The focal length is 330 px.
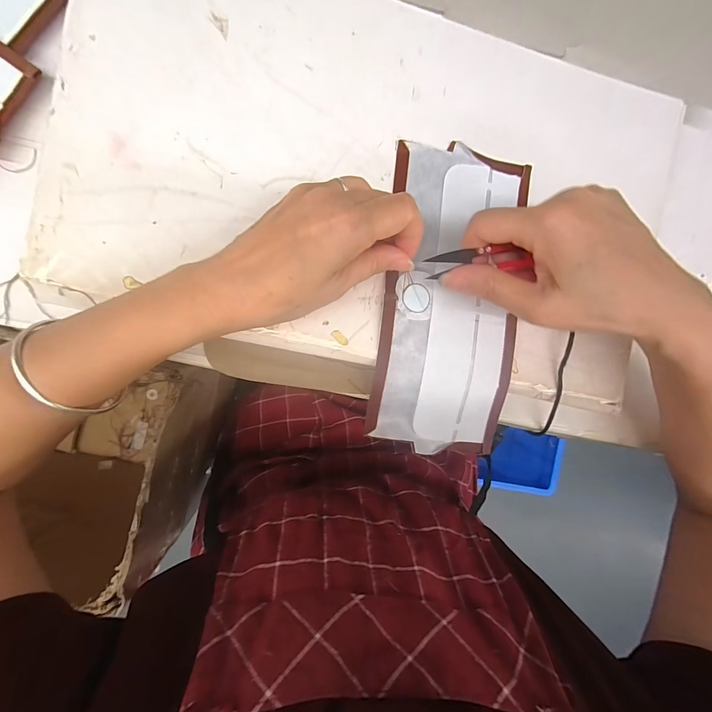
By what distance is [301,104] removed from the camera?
23.9cm

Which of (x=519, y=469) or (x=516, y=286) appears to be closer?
(x=516, y=286)

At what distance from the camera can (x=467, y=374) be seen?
0.851ft

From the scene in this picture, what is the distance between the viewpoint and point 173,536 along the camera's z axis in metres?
0.405

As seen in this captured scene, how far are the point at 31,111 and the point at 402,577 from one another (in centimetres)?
41.4

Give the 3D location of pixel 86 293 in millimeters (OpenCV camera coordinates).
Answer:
(-182, -42, 223)

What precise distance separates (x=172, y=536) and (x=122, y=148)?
1.346 feet

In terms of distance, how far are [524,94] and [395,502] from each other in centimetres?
35.5

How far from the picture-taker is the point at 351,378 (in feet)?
0.892

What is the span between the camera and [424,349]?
0.253 meters

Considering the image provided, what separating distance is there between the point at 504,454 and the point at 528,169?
3.146 feet

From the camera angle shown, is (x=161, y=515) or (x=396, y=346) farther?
(x=161, y=515)

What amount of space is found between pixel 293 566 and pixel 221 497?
0.205 m

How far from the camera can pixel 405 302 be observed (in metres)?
0.249

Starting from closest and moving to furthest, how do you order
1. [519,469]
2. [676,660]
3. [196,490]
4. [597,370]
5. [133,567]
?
1. [676,660]
2. [597,370]
3. [133,567]
4. [196,490]
5. [519,469]

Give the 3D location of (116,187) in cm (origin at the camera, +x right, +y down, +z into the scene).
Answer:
(-16.2, -11.4, 22.3)

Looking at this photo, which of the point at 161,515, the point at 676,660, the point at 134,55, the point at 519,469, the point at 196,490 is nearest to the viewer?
the point at 676,660

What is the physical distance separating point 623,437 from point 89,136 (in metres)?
0.487

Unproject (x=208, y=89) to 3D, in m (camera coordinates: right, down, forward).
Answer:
(-0.103, -0.185, 0.229)

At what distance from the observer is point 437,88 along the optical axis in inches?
9.94

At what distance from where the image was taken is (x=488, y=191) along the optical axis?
0.260 meters

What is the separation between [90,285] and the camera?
8.73 inches
